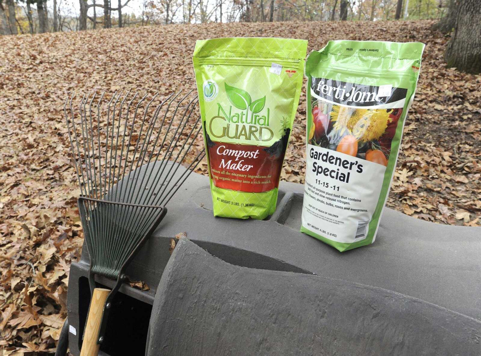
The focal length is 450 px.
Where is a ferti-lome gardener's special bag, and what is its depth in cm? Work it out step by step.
Pixel: (354, 136)
Endpoints: (335, 247), (371, 42)
Size in pixels = sqrt((371 - 335)**2 + (247 - 42)**2) = 208 px
True size ~ 30.0 cm
Distance = focal length * true size / size in pixels = 450 * 30.0 / 208 = 64.9 cm
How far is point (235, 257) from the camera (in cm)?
69.6
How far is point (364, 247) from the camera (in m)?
0.70
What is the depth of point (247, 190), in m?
0.74
